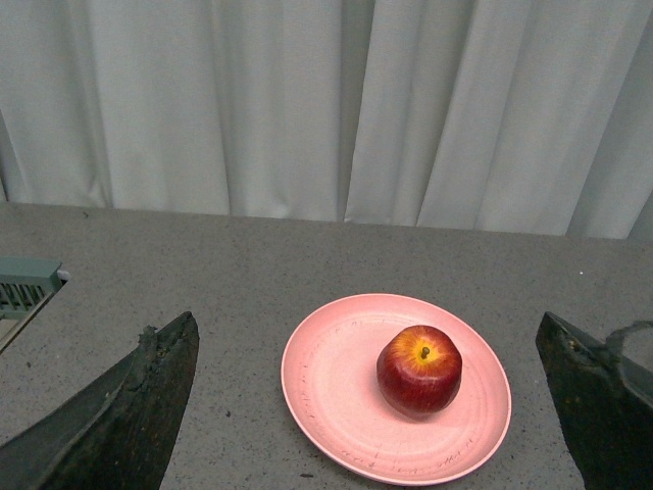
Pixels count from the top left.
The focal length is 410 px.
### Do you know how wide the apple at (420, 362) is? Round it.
8 cm

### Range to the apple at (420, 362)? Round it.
36 cm

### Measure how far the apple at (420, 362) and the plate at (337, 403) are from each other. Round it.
10 cm

